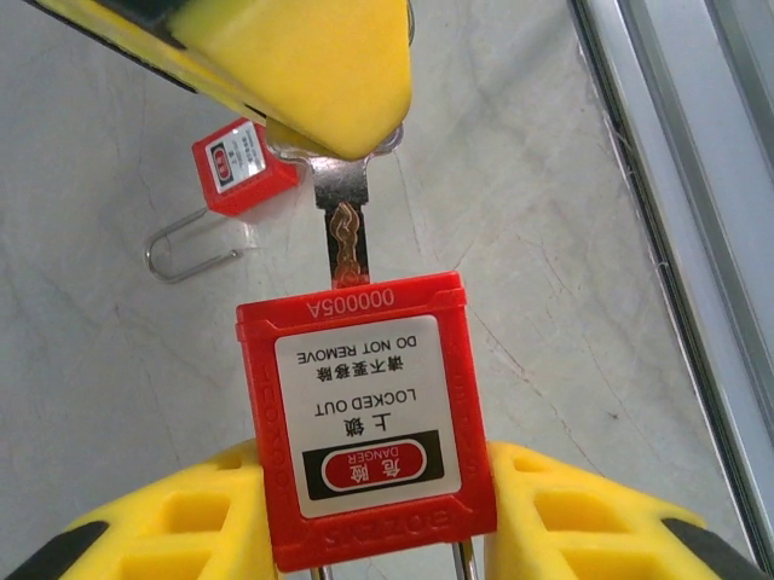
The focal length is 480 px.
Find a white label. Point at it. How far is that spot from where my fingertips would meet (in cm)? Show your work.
Where the fingertips would meet: at (384, 471), depth ~ 9.3 cm
White label: at (364, 387), depth ~ 7.6 cm
Ahead = object depth - fingertip depth = 7.6 - 9.3 = -1.7 cm
Right of the fingertips ~ -0.3 cm
Down from the fingertips ~ -2.0 cm
Straight-line distance = sqrt(ahead**2 + right**2 + down**2) = sqrt((-1.7)**2 + (-0.3)**2 + (-2.0)**2) = 2.6 cm
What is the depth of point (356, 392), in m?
0.076
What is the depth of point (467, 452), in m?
0.077
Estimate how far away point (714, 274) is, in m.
0.186
